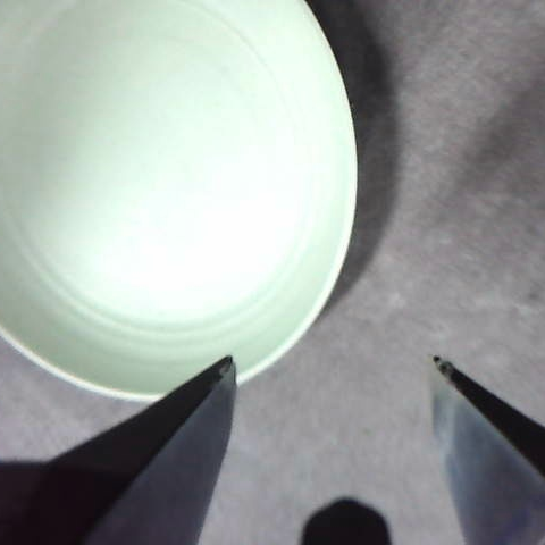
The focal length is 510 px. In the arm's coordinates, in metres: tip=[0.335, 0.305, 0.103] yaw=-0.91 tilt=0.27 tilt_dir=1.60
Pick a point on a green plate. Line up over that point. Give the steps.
Green plate: at (162, 153)
Going straight down, the gripper lands at: (385, 286)
Error right in the image ≈ -0.100 m
Error up in the image ≈ 0.056 m
Image right, in the arm's axes = (cos(yaw), sin(yaw)) = (cos(-0.91), sin(-0.91)) = (0.614, -0.790)
Image up, in the arm's axes = (-sin(yaw), cos(yaw)) = (0.790, 0.614)
Move = error right × image right + error up × image up = -0.100 × (0.614, -0.790) + 0.056 × (0.790, 0.614) = (-0.017, 0.113) m
Goal = tip + move = (0.335, 0.305) + (-0.017, 0.113) = (0.318, 0.418) m
Distance to move = √((-0.017)² + 0.113²) = 0.114 m
Already lined up (within 0.02 m)? 0.114 ≥ 0.02, so no
